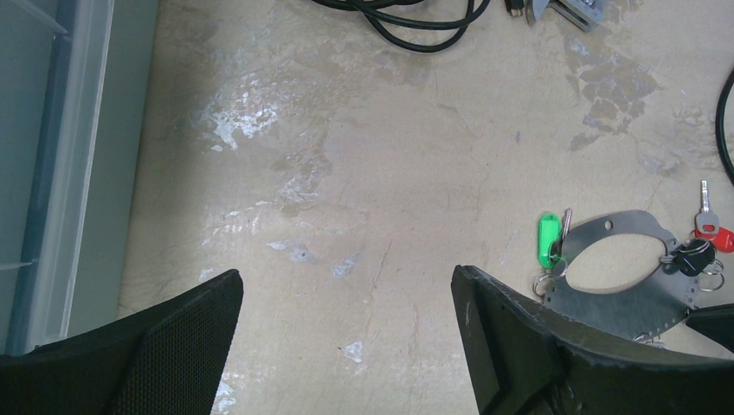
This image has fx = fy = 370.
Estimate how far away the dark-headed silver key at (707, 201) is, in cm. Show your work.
Physical size ≈ 5.4 cm
Opposite edges: (707, 182), (707, 237)
Size in the image = 237 − 182 = 55 px
Distance from the camera = focal length × physical size ÷ size in the image = 370 × 5.4 ÷ 55 = 36.3 cm
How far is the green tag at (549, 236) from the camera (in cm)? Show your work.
Physical size ≈ 4.8 cm
Opposite edges: (549, 213), (549, 267)
Size in the image = 267 − 213 = 54 px
Distance from the camera = focal length × physical size ÷ size in the image = 370 × 4.8 ÷ 54 = 32.9 cm
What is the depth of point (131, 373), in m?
0.072
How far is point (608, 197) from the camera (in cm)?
34.6
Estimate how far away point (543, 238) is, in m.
0.331
